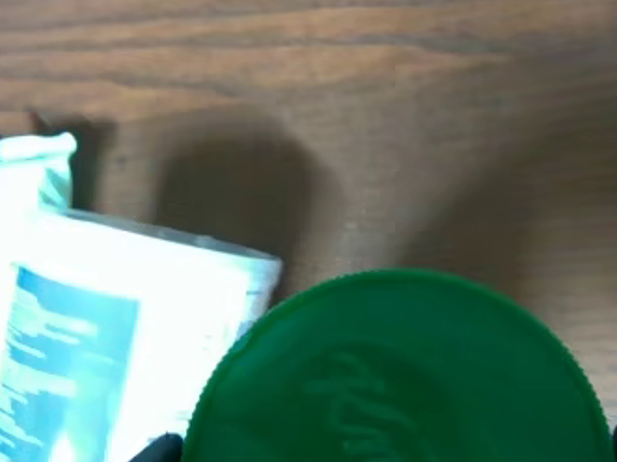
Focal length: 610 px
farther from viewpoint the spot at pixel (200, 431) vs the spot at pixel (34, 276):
the spot at pixel (34, 276)
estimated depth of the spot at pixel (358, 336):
3.4 inches
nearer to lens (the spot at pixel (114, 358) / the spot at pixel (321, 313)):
the spot at pixel (321, 313)
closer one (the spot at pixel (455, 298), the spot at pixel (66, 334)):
the spot at pixel (455, 298)
